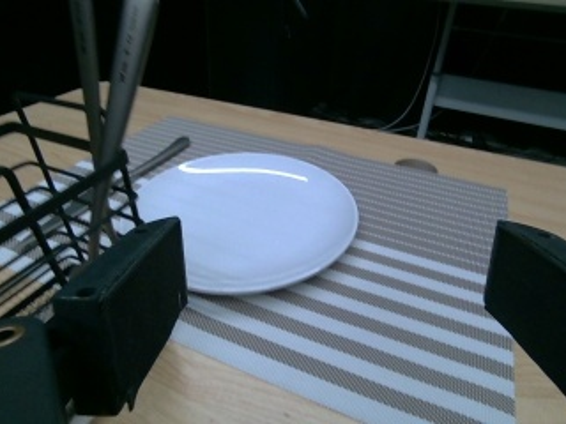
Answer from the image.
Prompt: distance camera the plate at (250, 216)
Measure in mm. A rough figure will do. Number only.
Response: 353

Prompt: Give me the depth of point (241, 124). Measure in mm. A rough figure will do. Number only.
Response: 531

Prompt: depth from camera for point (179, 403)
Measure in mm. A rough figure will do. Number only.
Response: 218

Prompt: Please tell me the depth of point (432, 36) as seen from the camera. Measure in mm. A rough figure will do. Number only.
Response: 1762

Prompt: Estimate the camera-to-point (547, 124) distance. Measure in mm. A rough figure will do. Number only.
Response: 1500

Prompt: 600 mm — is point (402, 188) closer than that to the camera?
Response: Yes.

